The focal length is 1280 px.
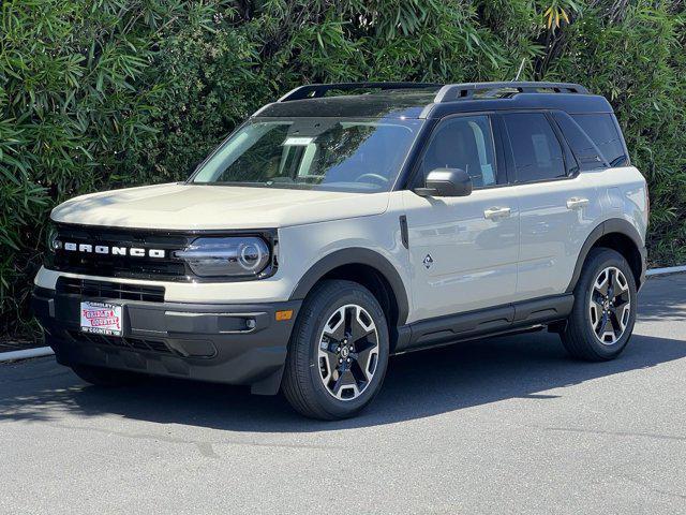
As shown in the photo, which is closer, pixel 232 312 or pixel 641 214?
pixel 232 312

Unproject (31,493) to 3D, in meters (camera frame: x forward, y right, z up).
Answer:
(5.77, -1.41, -1.06)

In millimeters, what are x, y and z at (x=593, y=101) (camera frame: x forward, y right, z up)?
(9344, 1829, 1140)

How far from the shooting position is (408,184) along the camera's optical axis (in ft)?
24.9

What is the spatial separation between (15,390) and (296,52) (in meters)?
4.55

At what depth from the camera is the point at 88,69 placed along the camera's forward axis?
9.48m

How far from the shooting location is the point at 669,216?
15.5 meters

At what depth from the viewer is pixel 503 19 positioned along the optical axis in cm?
1291

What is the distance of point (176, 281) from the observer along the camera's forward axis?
6812 millimetres

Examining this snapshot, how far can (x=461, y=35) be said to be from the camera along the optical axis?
1223cm

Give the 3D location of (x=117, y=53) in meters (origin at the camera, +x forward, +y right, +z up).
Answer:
(9.70, -1.71, 1.55)

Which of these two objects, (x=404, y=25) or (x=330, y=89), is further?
(x=404, y=25)

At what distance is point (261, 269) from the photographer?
22.3 ft

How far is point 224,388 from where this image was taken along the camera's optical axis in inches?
314

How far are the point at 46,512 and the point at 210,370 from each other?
59.9 inches

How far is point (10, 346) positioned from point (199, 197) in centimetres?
282

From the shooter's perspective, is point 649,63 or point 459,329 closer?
point 459,329

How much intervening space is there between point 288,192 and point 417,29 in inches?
189

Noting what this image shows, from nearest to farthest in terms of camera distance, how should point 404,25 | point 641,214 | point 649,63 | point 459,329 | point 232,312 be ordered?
point 232,312
point 459,329
point 641,214
point 404,25
point 649,63

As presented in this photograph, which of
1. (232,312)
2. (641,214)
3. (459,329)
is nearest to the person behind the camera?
(232,312)

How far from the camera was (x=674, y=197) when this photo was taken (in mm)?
15617

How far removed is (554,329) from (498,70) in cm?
443

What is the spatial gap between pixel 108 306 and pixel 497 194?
2.60m
